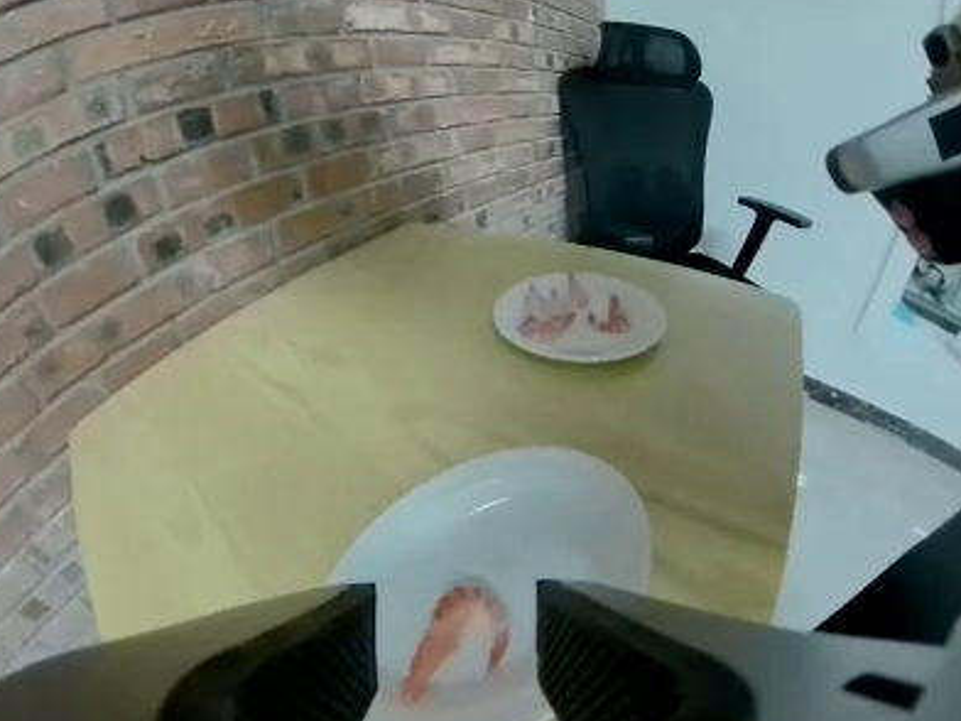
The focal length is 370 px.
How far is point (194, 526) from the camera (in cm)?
21.6
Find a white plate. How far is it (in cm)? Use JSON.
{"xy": [565, 317], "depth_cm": 32.6}
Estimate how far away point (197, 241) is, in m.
0.386
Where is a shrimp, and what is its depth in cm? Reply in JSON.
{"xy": [462, 604], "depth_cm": 16.2}
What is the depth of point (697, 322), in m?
0.308
